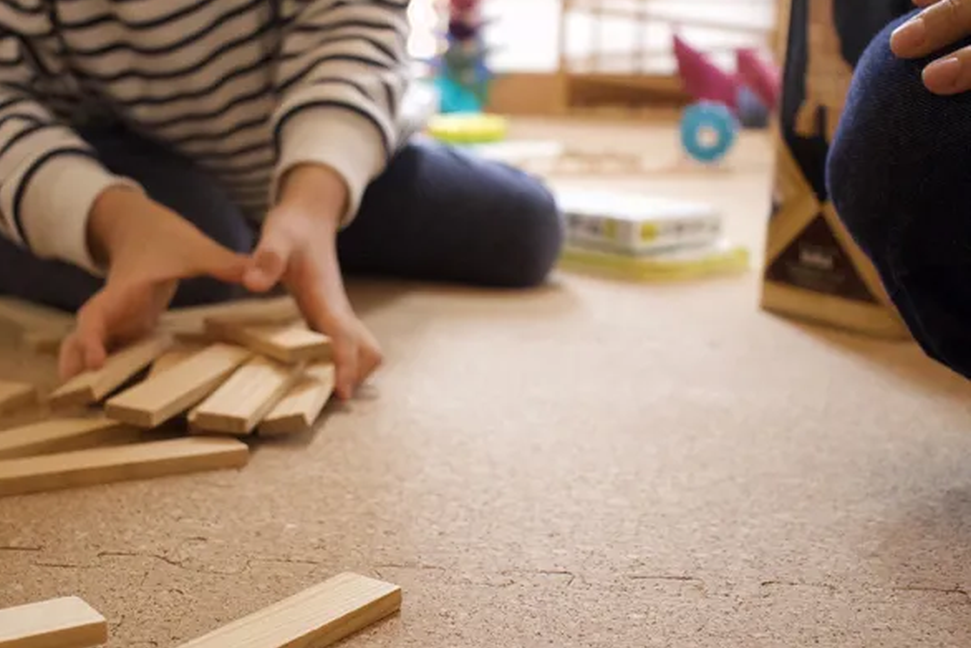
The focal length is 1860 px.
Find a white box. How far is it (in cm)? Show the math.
Pixel: (637, 221)
Opposite edges: (564, 214), (721, 229)
Size in the image = sqrt((721 - 564)**2 + (229 - 214)**2) = 158 px
Physical size ~ 10.3 cm
Distance = focal length * physical size / size in the image = 1860 * 10.3 / 158 = 121.3 cm
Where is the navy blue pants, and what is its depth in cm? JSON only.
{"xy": [381, 242], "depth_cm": 114.2}
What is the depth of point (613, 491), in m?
0.820
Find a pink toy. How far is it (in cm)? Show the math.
Pixel: (705, 77)
Opposite edges: (675, 48), (736, 106)
Size in the image = sqrt((736 - 675)**2 + (106 - 48)**2) = 84 px
Physical size ~ 7.9 cm
Distance = focal length * physical size / size in the image = 1860 * 7.9 / 84 = 174.9 cm
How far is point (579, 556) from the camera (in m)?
0.769
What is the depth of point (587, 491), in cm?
82.0
